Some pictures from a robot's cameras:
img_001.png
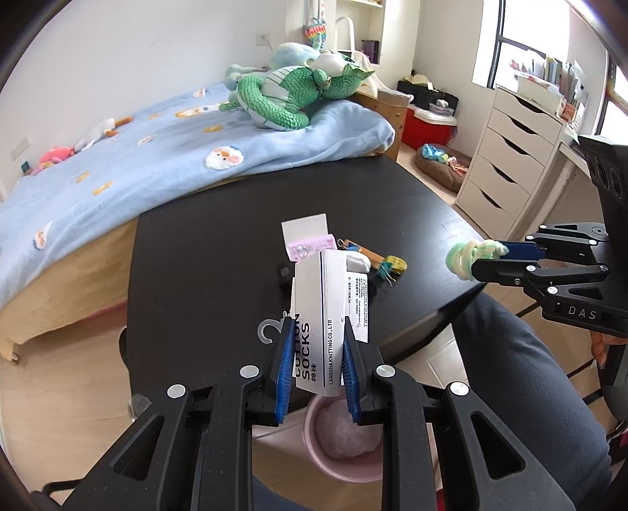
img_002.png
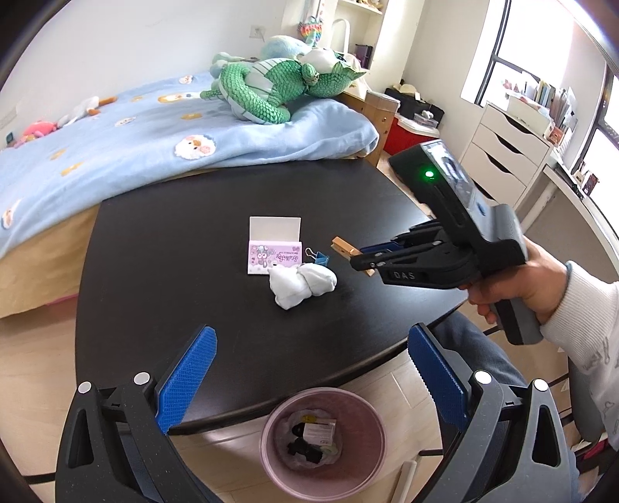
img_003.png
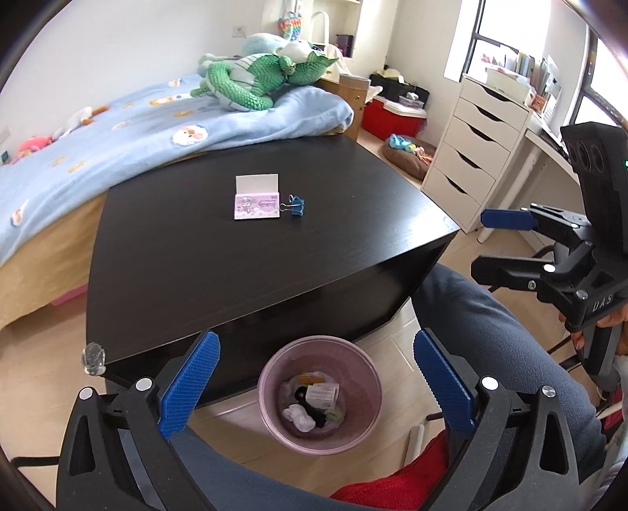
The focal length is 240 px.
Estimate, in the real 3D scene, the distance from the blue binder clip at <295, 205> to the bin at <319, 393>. 406 mm.
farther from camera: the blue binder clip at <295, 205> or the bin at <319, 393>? The bin.
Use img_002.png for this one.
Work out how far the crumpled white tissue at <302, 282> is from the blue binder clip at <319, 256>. 52 mm.
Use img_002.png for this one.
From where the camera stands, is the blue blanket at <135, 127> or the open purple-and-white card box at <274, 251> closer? The open purple-and-white card box.
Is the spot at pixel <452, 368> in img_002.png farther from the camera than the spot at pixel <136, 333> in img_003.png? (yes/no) No.
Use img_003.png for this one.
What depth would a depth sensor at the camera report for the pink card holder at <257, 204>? 325 mm.
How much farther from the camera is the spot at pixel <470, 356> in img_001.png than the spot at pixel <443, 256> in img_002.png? 216 mm.
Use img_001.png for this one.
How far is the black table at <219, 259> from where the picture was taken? 322 mm.
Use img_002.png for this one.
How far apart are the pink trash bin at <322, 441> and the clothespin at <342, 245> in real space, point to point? 441 mm.
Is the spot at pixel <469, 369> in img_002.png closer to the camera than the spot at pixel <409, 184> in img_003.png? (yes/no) Yes.
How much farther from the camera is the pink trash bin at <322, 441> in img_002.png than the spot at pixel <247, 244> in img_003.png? 125 mm.
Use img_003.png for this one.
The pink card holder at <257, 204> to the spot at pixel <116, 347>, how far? 261 mm.
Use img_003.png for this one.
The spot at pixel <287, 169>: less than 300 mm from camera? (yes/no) No.
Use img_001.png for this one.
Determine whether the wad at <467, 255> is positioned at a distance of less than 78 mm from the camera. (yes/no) No.
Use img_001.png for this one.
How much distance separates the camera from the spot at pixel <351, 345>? 92 mm.
